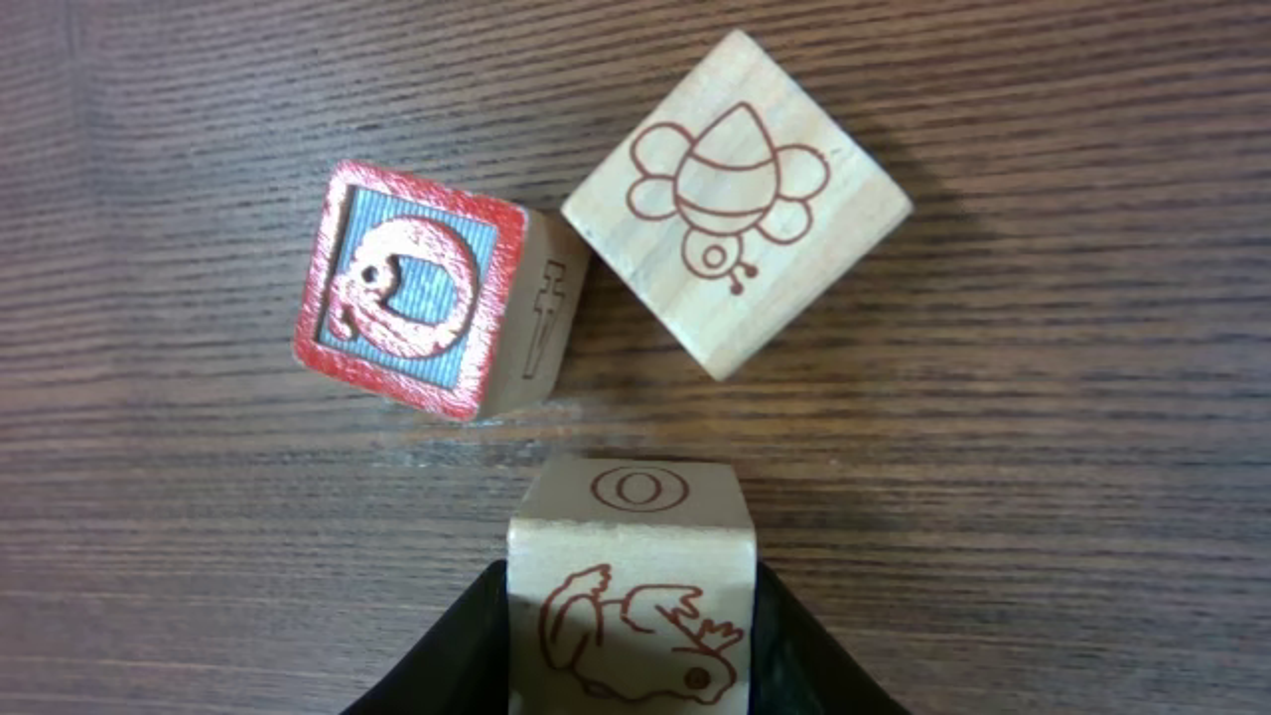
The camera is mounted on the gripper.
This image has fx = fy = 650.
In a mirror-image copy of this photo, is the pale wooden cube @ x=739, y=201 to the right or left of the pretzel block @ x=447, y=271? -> left
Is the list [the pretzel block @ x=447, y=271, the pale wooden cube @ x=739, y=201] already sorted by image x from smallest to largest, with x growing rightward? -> yes
